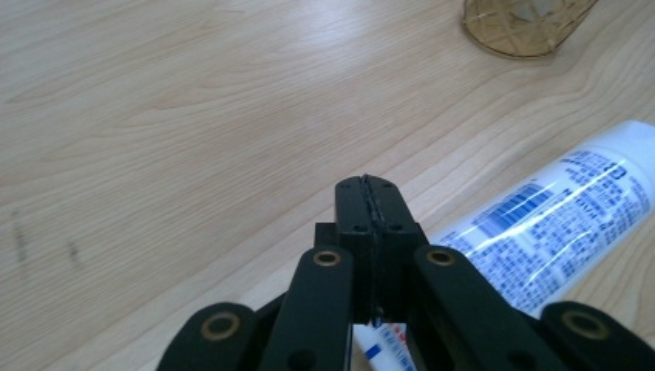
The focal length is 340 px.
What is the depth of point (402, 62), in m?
0.21
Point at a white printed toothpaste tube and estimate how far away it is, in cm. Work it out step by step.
Location: (544, 232)
Endpoints: (535, 173), (592, 267)
Apparent span = sqrt((592 - 535)^2 + (267 - 173)^2) = 110 px
Actual span: about 4.1 cm
Distance from the camera = focal length * actual span / apparent span = 340 * 4.1 / 110 = 12.7 cm
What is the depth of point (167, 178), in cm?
17.6
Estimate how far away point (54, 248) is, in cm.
15.9
